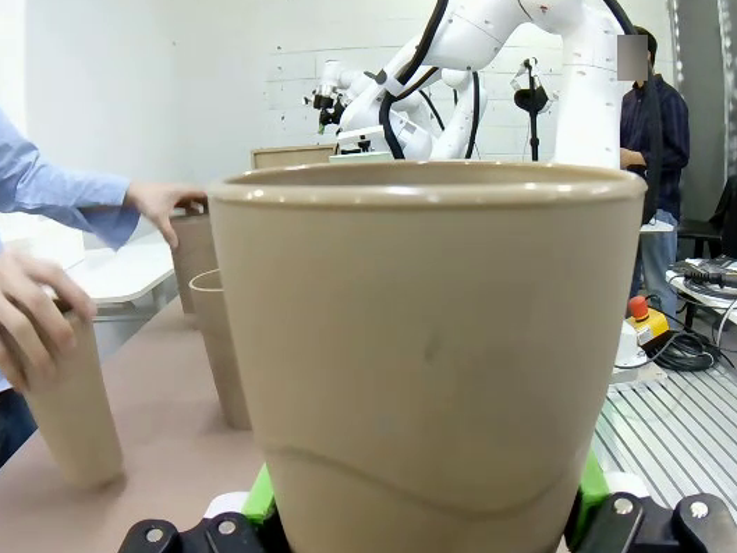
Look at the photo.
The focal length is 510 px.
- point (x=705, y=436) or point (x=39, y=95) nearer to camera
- Point (x=705, y=436)
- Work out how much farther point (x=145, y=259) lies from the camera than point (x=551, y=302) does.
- 132.9 centimeters
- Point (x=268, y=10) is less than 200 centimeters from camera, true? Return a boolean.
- False
